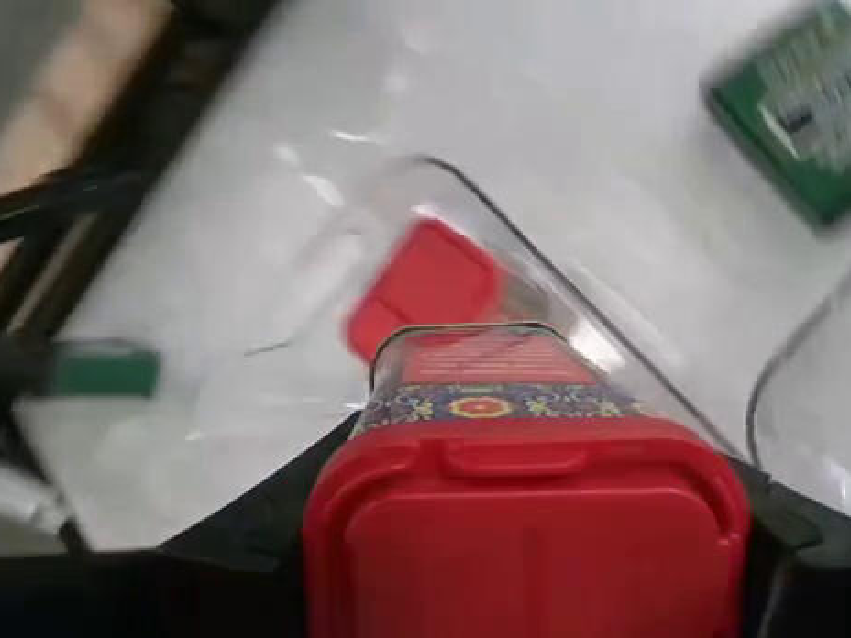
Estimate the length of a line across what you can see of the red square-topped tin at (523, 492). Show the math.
Real size ≈ 4.4 cm
Edge pixels: (314, 492), (741, 492)
Size in the image = 741 - 314 = 427 px
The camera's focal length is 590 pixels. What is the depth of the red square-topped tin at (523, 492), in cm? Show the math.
Depth = focal length × real size / size in the image = 590 × 4.4 / 427 = 6.1 cm
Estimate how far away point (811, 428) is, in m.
0.256
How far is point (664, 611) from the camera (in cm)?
6.1
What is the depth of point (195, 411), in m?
0.401
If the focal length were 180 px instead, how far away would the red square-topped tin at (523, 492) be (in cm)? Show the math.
Depth = focal length × real size / size in the image = 180 × 4.4 / 427 = 1.9 cm
